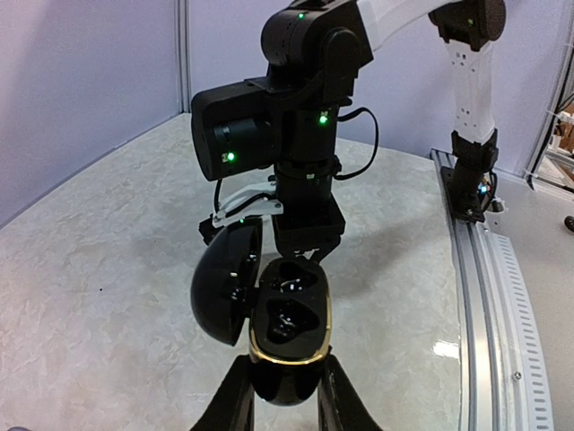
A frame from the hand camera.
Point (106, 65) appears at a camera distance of 55.6 centimetres.
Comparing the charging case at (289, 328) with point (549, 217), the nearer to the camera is the charging case at (289, 328).
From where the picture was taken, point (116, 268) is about 34.5 centimetres away.
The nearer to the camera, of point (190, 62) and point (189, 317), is point (189, 317).
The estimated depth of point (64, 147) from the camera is 51.5 centimetres.
